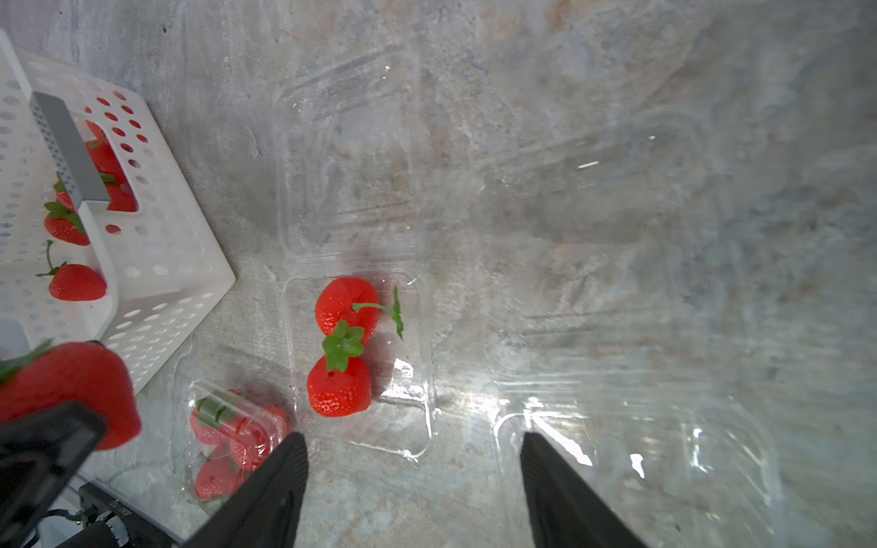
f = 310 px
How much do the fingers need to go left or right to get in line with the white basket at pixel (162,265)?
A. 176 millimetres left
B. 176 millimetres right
A. 176 millimetres left
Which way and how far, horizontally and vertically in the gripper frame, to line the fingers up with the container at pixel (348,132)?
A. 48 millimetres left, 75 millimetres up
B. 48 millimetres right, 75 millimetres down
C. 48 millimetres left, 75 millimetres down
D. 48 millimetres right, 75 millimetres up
A. 48 millimetres left, 75 millimetres up
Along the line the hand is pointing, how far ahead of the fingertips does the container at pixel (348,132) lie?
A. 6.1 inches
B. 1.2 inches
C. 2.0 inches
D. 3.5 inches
A. 6.1 inches
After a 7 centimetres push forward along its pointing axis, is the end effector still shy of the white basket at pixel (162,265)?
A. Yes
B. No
A. Yes
